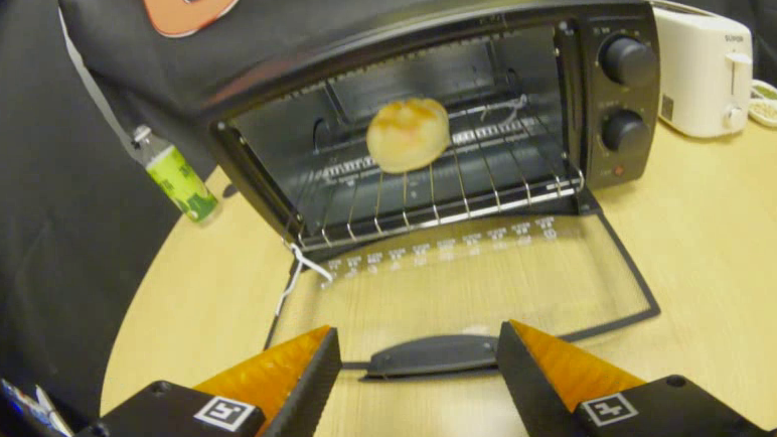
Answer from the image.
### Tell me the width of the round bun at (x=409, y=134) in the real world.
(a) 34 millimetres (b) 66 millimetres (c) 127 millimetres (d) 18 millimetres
b

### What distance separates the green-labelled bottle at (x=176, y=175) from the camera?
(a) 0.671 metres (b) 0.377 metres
b

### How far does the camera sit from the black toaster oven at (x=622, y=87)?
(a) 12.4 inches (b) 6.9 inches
b

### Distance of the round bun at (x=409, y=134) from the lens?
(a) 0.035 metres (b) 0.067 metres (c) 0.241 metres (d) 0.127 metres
c

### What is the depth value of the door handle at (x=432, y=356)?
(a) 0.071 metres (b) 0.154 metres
b

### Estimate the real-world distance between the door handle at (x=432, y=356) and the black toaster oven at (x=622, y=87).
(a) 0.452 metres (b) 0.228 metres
b

